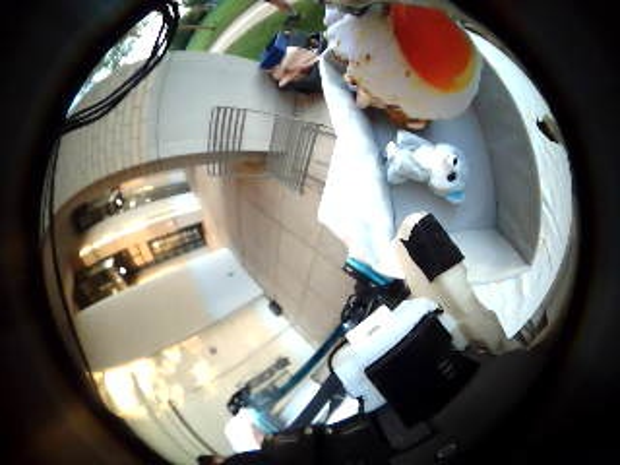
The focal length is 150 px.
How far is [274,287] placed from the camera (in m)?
2.666

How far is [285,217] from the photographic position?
1.786m

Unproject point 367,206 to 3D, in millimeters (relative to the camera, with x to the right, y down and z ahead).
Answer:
(76, -30, 185)

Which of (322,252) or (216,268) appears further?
(216,268)

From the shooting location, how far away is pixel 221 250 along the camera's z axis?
4005 millimetres

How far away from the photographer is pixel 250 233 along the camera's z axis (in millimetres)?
2613

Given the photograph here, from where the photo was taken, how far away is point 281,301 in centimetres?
264.4

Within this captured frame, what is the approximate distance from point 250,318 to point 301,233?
235.9 cm

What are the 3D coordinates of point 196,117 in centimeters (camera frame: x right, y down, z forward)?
(-77.6, -76.9, 67.5)

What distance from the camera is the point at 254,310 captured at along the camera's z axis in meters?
2.798

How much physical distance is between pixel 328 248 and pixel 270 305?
2.178m

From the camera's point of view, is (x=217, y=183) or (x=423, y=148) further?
(x=217, y=183)

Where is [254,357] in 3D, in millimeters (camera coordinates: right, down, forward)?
(-1012, 2390, 2040)

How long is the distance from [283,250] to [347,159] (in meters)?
1.948

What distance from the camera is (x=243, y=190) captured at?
2.374 meters

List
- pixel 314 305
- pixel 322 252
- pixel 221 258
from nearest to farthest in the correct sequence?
pixel 322 252 < pixel 314 305 < pixel 221 258

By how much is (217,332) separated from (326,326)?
2.164 m

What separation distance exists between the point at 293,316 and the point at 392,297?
2668 mm

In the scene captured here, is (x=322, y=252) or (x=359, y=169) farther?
(x=322, y=252)

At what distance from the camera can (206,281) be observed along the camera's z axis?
301.7cm

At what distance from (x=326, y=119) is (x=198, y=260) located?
451.0 cm

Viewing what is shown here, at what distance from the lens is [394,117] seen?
189 mm

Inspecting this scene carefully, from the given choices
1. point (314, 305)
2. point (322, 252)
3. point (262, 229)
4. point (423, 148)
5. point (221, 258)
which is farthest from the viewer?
point (221, 258)
